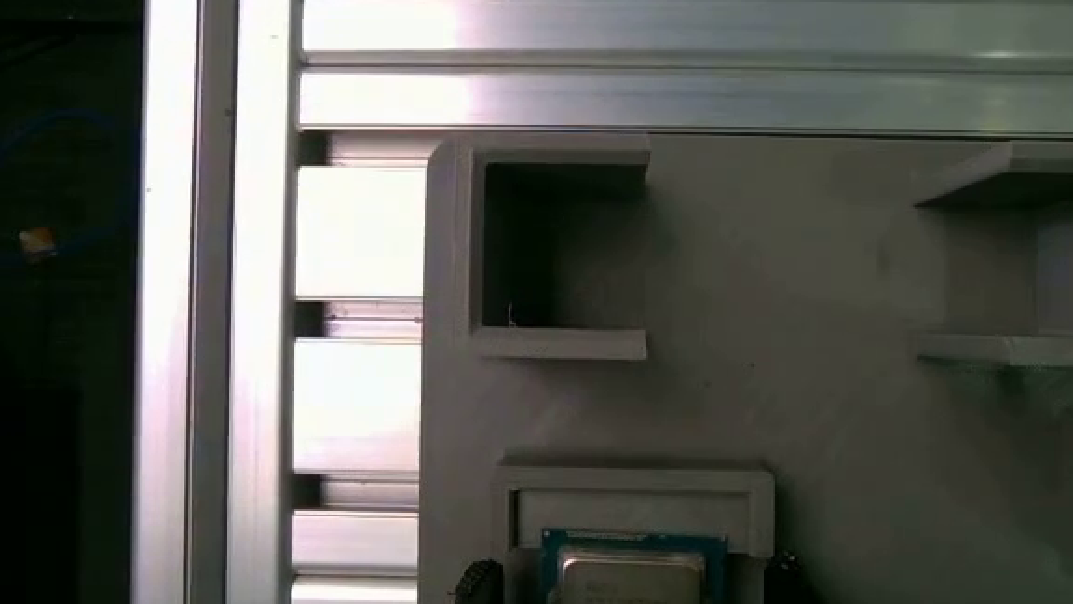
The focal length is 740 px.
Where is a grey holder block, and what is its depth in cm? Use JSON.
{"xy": [1066, 239], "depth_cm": 15.0}
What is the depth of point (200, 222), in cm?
17.2
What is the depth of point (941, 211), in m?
0.163
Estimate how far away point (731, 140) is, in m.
0.165
